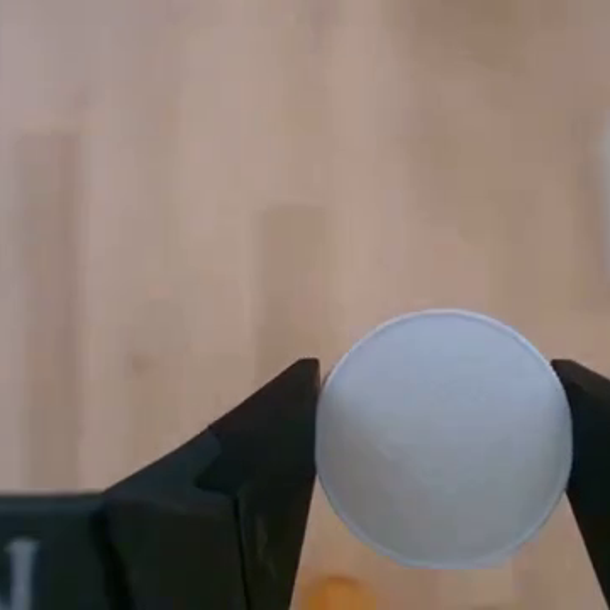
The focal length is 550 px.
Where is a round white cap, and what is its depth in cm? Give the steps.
Position in the image: (441, 412)
Opposite edges: (443, 310), (443, 566)
Span in the image = 566 - 310 = 256 px
True span: about 4.2 cm
Distance = focal length * true span / span in the image = 550 * 4.2 / 256 = 9.0 cm
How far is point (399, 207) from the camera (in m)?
0.32
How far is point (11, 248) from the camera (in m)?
0.28
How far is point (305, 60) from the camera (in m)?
0.32
